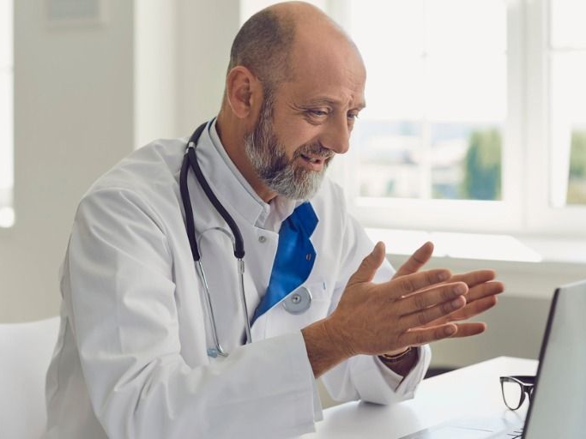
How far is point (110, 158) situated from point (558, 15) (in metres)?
1.54

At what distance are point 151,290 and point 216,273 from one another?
0.23m

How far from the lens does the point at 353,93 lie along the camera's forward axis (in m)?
1.60

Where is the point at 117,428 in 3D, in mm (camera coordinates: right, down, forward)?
(-219, 262, 1257)

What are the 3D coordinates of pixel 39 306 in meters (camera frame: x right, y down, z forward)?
(-0.93, 0.32, 3.68)

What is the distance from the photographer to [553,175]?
3.23 meters

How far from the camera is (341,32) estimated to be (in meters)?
1.62

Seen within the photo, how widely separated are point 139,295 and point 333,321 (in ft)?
0.89

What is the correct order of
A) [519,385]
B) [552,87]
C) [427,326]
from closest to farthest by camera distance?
[427,326], [519,385], [552,87]

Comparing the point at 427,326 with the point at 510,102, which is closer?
the point at 427,326

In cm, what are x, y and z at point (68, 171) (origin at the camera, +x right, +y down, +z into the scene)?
(-79, -17, 352)

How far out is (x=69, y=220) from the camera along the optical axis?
11.6 feet

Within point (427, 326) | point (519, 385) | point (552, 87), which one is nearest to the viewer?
point (427, 326)

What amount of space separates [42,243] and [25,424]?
6.90 feet

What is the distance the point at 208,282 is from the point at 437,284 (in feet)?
1.61

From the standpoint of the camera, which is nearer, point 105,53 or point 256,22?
point 256,22

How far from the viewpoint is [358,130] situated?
3.56 metres

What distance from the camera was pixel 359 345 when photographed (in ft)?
3.95

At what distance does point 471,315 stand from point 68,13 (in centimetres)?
254

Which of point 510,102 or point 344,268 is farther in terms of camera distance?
point 510,102

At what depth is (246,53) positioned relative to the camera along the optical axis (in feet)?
5.44

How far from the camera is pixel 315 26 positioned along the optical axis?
1.61 metres

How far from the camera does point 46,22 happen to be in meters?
3.52
